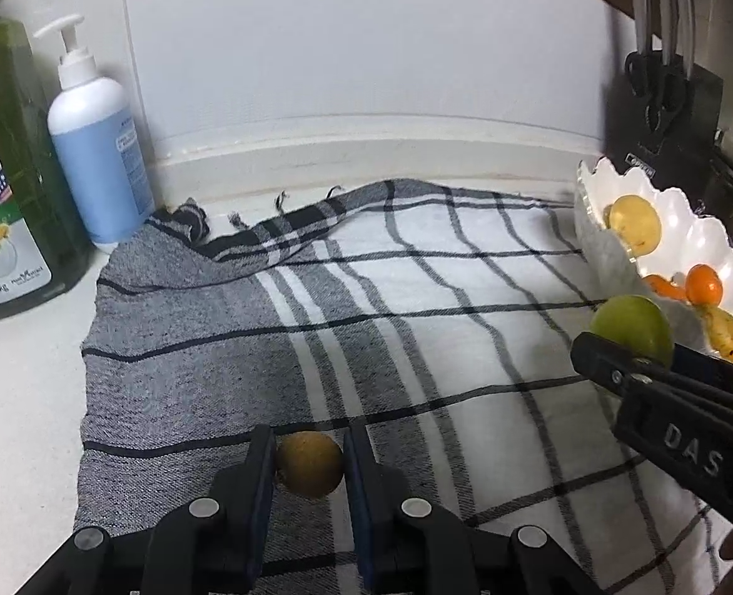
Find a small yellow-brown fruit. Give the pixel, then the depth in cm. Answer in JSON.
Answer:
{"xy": [311, 465], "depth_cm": 10.0}

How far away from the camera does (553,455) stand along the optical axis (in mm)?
172

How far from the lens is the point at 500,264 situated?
0.922ft

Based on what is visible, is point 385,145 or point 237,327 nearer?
point 237,327

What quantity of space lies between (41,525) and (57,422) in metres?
0.061

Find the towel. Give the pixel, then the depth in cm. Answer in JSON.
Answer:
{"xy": [189, 377], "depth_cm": 18.1}

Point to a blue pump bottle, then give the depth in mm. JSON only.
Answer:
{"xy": [95, 152], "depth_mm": 192}

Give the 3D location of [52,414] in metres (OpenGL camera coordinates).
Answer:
(-0.173, -0.062, -0.153)

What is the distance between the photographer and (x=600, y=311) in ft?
0.522

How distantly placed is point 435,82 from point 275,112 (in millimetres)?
151

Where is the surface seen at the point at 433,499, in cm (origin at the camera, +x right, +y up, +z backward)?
(3.2, -8.8, -15.3)

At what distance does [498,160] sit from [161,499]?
41.5 centimetres

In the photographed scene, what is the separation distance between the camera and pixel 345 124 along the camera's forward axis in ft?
1.061

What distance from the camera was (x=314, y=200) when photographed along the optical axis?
1.048 feet

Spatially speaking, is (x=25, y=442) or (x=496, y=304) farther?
(x=496, y=304)

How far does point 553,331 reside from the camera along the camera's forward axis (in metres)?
0.235

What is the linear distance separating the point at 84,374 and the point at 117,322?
3.8cm

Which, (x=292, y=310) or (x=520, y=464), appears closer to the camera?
(x=520, y=464)

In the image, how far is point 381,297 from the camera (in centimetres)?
23.9

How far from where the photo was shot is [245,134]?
29.8 centimetres
